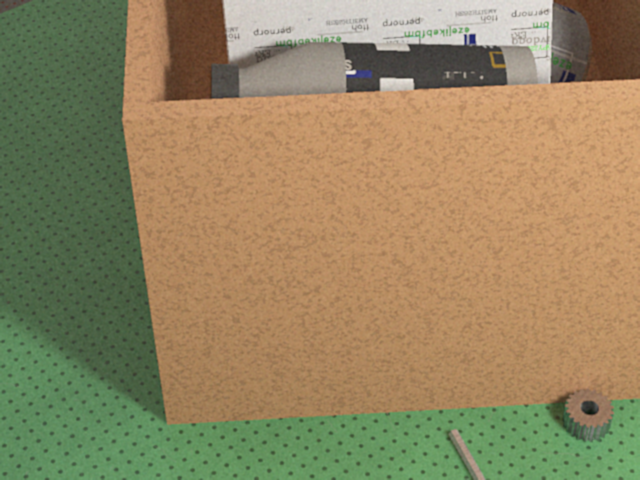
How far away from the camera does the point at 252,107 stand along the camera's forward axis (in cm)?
58.9

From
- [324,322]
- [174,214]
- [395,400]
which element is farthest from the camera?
[395,400]

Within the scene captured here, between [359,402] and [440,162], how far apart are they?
17.9cm

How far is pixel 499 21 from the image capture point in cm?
69.7

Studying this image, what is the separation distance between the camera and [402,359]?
0.716 m

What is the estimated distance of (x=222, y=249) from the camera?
64.6 cm

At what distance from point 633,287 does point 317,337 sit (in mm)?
159

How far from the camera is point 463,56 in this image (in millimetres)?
667

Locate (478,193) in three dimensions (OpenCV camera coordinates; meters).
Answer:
(0.072, -0.021, 0.630)

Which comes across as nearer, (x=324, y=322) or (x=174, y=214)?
(x=174, y=214)

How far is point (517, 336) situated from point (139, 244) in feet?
0.819

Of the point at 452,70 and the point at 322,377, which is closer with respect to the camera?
the point at 452,70

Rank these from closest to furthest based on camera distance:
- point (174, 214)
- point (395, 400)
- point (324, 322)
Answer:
point (174, 214) < point (324, 322) < point (395, 400)

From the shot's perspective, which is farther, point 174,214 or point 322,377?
point 322,377

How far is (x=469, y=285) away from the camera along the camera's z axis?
0.676 meters

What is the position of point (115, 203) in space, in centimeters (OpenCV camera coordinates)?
(-12.7, -2.3, 85.8)

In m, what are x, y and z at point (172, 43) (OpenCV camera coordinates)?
(-0.084, -0.111, 0.783)

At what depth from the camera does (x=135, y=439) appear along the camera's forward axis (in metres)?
0.738

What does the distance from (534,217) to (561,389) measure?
0.139 m

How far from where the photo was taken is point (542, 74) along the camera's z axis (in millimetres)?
712

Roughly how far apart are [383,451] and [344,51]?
0.215 meters

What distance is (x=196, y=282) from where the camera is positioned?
66.2 centimetres

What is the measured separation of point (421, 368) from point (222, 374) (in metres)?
0.104
